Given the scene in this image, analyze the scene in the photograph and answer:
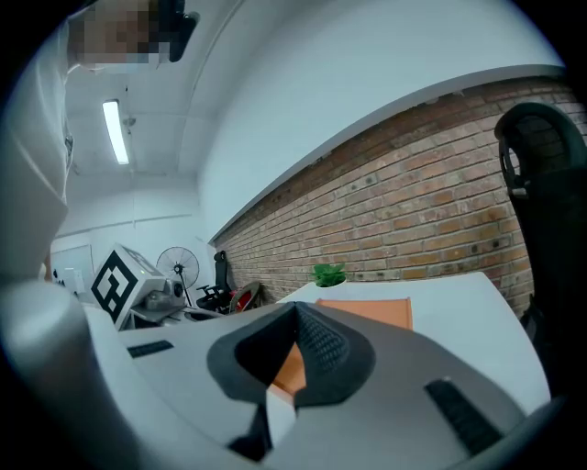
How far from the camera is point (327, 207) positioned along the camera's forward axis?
807 millimetres

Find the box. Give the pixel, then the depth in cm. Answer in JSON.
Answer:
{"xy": [369, 312], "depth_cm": 26.6}

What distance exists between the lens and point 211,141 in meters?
1.851

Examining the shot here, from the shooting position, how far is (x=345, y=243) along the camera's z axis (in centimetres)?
76.2

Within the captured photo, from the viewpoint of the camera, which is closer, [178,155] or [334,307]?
[334,307]

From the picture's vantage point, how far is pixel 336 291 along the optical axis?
16.26 inches

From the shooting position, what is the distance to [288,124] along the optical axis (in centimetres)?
73.6

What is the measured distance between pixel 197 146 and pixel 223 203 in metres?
1.684

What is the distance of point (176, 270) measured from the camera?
2.091m

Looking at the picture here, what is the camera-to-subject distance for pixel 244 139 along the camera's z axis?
3.655 feet

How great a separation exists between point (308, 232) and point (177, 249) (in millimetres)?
2746

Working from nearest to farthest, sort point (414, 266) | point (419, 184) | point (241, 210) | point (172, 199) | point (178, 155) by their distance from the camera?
point (419, 184)
point (414, 266)
point (241, 210)
point (178, 155)
point (172, 199)

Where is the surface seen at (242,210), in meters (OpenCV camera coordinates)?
(-0.537, -0.247, 1.361)

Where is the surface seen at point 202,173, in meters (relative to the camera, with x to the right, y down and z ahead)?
(-1.915, -1.256, 2.422)

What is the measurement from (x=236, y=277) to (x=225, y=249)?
1.826 ft

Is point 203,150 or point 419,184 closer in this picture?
point 419,184

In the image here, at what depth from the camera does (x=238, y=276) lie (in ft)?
6.753

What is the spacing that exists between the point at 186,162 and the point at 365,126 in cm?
345.3
